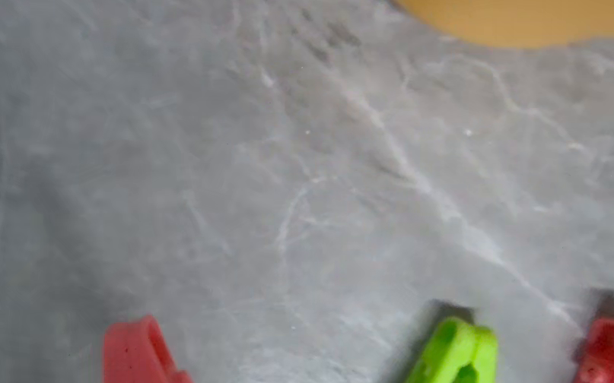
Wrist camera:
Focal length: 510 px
The spot at pixel (602, 295) — depth?
~0.155 m
The spot at pixel (358, 9) — depth?
~0.134 m
The spot at pixel (115, 201) — depth?
~0.117 m
The spot at pixel (56, 366) — depth?
~0.113 m
The spot at pixel (288, 22) — depth?
~0.129 m
The spot at pixel (332, 110) — depth?
~0.133 m
